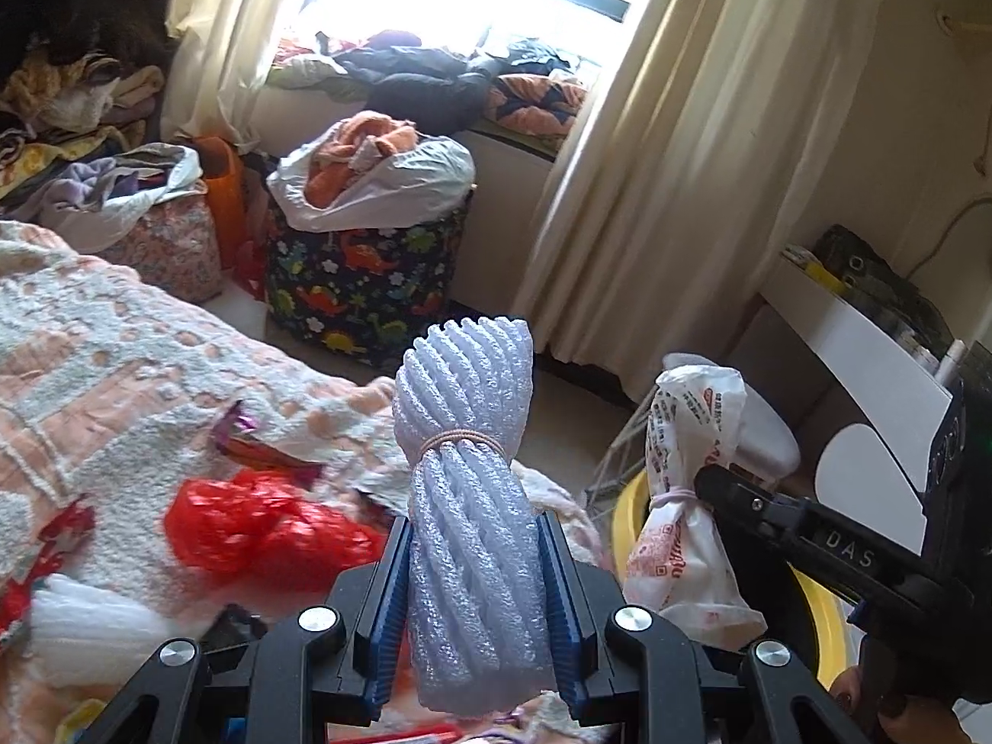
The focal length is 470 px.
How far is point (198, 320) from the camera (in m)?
0.359
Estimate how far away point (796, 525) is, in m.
0.147
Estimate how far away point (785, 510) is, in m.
0.157
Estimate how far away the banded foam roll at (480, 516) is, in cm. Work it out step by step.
Actual size: about 3.1 cm
Endpoints: (412, 522), (534, 512)
Size in the image = sqrt((534 - 412)^2 + (522 - 512)^2) = 122 px
Distance from the camera = focal length * actual size / size in the image = 470 * 3.1 / 122 = 11.9 cm
